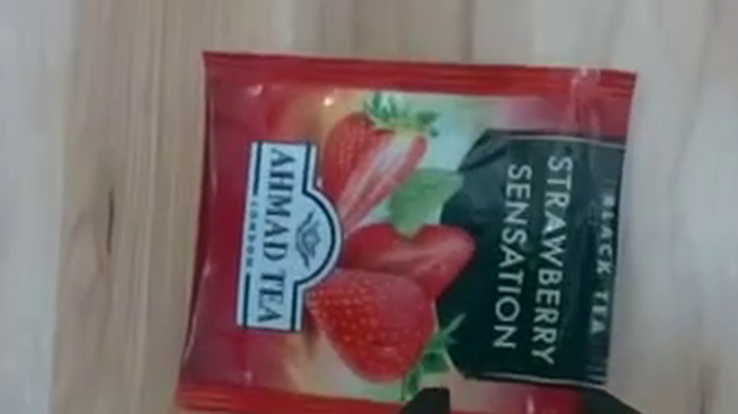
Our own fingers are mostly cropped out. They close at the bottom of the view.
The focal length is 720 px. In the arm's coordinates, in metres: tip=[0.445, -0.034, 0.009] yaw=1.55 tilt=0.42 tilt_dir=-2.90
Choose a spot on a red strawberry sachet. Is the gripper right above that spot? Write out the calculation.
Red strawberry sachet: pixel (406, 251)
Where the gripper would land: (517, 402)
Gap right in the picture ~ -0.019 m
Gap up in the picture ~ 0.027 m
Picture right, in the arm's axes = (cos(yaw), sin(yaw)) = (cos(1.55), sin(1.55)) = (0.021, 1.000)
Picture up, in the arm's axes = (-sin(yaw), cos(yaw)) = (-1.000, 0.021)
Move = gap right * picture right + gap up * picture up = -0.019 * (0.021, 1.000) + 0.027 * (-1.000, 0.021) = (-0.027, -0.018) m
New position = tip + move = (0.445, -0.034) + (-0.027, -0.018) = (0.418, -0.052) m
Length of the move = sqrt((-0.027)**2 + (-0.018)**2) = 0.032 m
Lined up (within 0.02 m)? 0.032 >= 0.02, so no
